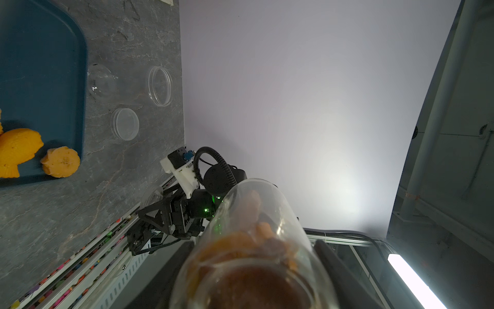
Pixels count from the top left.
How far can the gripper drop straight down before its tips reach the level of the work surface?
288 mm
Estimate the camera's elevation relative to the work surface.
289 mm
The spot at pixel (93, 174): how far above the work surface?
0 mm
